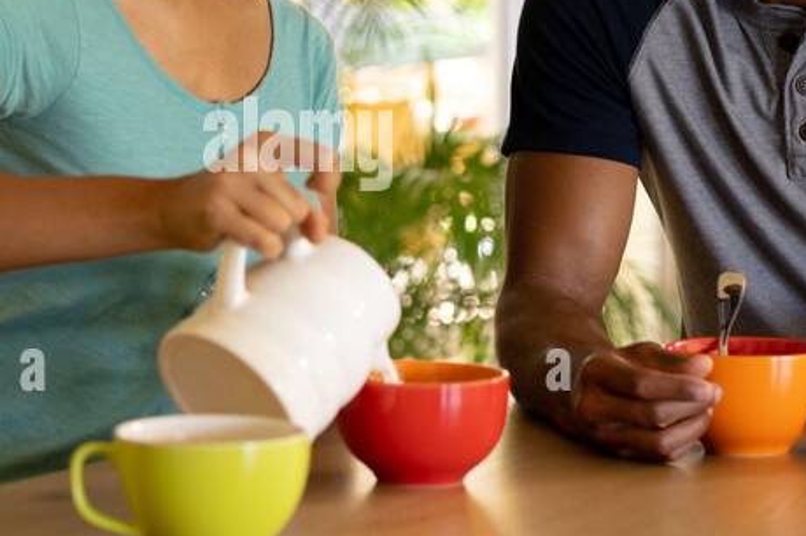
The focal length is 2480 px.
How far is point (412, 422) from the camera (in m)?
1.583
